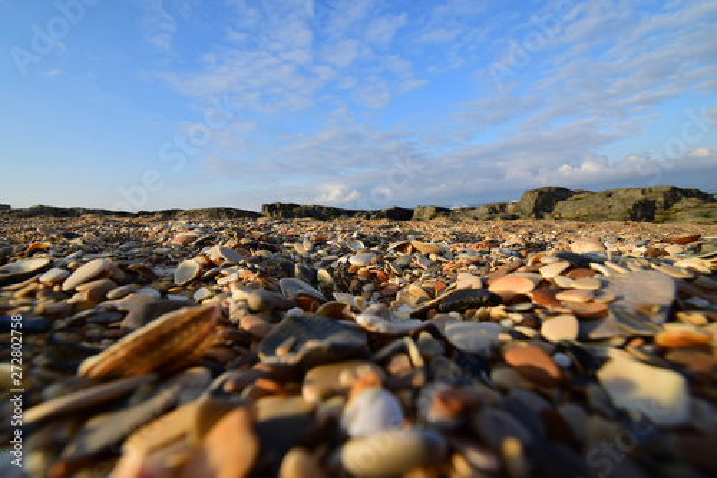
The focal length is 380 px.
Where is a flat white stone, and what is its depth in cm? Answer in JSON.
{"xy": [647, 391], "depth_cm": 12.1}
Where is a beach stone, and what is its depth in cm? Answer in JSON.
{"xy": [310, 342], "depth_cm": 14.6}
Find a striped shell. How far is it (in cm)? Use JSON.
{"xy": [157, 345], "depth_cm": 13.7}
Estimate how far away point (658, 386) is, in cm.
12.1
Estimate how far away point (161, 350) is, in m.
0.138
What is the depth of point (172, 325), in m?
0.140
